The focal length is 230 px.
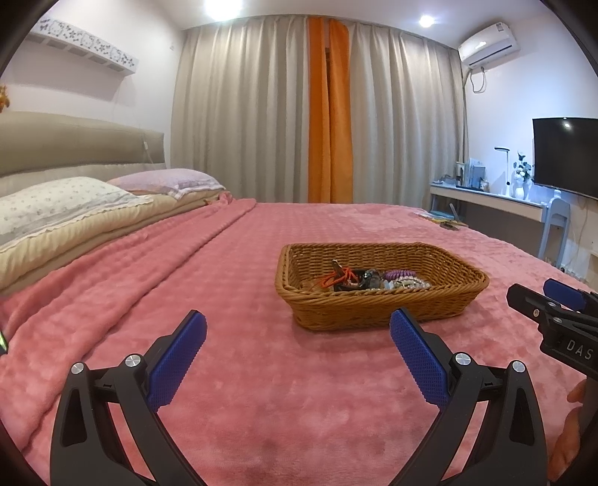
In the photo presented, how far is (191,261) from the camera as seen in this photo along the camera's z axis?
1.526 feet

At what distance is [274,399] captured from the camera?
162 mm

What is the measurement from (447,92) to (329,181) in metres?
1.841

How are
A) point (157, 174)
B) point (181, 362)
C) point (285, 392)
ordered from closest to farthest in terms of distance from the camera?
point (181, 362)
point (285, 392)
point (157, 174)

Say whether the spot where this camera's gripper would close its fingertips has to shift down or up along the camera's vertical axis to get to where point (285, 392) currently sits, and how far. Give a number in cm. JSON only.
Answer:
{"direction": "down", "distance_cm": 9.1}

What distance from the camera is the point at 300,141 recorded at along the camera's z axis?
1.940 metres

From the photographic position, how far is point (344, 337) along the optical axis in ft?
0.808

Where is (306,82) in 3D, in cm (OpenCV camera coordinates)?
(6.8, -154.3, 175.0)

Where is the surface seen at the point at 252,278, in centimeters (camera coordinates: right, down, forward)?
(-8.2, 5.5, 39.7)

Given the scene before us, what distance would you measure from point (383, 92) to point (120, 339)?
2.530 meters

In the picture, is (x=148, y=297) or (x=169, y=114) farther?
(x=169, y=114)

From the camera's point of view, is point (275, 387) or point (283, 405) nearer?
point (283, 405)

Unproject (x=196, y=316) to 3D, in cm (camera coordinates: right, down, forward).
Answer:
(-4.8, 3.2, 9.6)

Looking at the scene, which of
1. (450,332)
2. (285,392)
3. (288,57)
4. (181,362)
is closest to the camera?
(181,362)

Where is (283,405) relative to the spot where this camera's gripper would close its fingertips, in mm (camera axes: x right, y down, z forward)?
(-13, 95, 25)

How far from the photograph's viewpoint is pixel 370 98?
1.813 meters

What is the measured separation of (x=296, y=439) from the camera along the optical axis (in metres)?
0.124

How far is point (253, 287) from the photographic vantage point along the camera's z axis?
0.366 meters

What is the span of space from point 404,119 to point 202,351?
7.997ft

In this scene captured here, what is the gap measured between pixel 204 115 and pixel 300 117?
948 millimetres

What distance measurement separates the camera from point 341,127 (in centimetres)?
190.8

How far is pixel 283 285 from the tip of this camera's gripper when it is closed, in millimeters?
114

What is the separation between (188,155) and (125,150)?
0.977m

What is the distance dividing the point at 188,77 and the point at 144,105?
72.2 cm

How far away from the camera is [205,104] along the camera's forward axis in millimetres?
1808

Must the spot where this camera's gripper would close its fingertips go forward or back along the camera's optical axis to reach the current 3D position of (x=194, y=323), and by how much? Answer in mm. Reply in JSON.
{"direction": "back", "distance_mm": 36}

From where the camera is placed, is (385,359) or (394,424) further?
(385,359)
